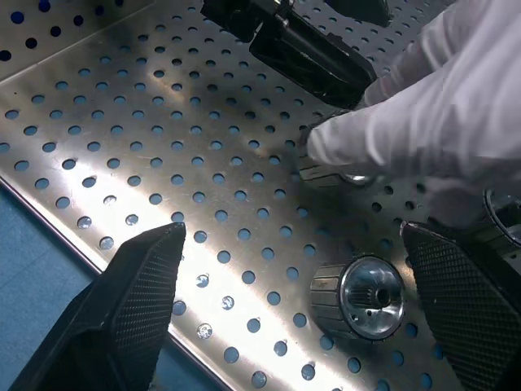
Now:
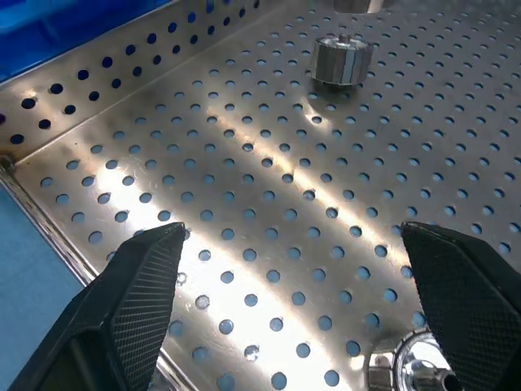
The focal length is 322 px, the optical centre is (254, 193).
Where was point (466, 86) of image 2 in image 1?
[394, 53]
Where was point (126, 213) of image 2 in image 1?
[74, 161]
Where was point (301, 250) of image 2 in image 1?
[248, 192]
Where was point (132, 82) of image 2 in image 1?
[73, 32]
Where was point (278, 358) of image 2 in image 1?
[228, 285]
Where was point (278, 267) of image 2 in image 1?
[226, 208]
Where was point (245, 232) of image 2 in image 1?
[195, 177]
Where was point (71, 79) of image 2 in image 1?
[4, 21]
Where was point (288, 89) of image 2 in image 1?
[234, 47]
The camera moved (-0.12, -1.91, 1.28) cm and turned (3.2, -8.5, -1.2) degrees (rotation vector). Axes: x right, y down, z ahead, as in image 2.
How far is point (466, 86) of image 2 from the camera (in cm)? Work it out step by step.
In image 1: (394, 53)
Lens distortion: small
Without the rotation = (394, 53) rotated by (-3.2, 8.5, 1.2) degrees = (454, 67)
Shift in y = 67 - 86 = -19 px
Pixels from centre = 67 - 193 = -126 px
Depth = (focal length * move down - pixels from centre * move ahead) / shift = (322 * (-1.91) - (-126) * 1.28) / (-19) = (-615.02 - (-161.28)) / (-19) = -453.74 / (-19) = 23.9 cm
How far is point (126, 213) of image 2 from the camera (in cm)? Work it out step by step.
In image 1: (74, 161)
Lens distortion: small
Without the rotation = (74, 161) rotated by (-3.2, 8.5, 1.2) degrees = (133, 178)
Shift in y = 178 - 213 = -35 px
Pixels from centre = 178 - 193 = -15 px
Depth = (focal length * move down - pixels from centre * move ahead) / shift = (322 * (-1.91) - (-15) * 1.28) / (-35) = (-615.02 - (-19.2)) / (-35) = -595.82 / (-35) = 17.0 cm
